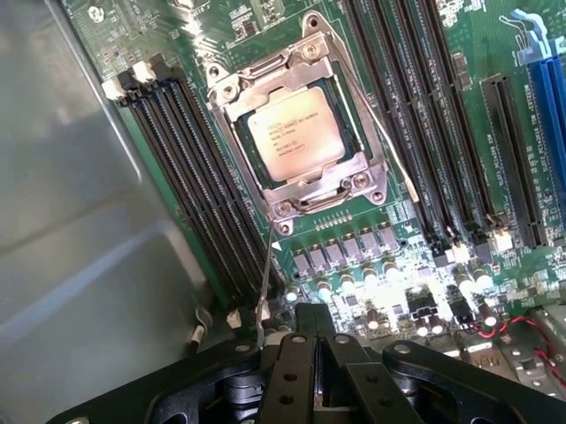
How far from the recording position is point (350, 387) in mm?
81

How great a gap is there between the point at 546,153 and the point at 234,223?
167mm

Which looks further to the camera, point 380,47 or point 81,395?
point 380,47

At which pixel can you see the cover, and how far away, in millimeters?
(266, 84), 173 millimeters

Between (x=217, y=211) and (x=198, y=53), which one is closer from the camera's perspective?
(x=198, y=53)

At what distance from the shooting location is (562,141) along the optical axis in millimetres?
158

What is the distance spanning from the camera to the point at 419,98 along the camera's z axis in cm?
16.8

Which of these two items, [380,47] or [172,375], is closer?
[172,375]

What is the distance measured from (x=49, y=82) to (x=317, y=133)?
0.430ft

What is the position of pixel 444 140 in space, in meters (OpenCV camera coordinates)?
(0.081, -0.037, 0.172)

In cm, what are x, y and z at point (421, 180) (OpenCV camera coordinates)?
(7.2, -1.8, 18.1)

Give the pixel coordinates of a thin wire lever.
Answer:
[264, 284]

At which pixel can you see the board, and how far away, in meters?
(371,239), 0.191 meters

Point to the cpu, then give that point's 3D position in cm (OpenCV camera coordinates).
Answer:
[294, 134], at (0.6, -4.2, 17.8)

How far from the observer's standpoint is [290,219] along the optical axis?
7.93 inches

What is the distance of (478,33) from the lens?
157 mm

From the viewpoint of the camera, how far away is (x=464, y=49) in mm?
160

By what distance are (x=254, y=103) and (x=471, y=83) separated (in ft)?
0.346

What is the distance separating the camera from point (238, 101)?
0.178 meters

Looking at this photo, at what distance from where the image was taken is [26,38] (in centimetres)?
16.0

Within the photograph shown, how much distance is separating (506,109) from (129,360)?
208mm
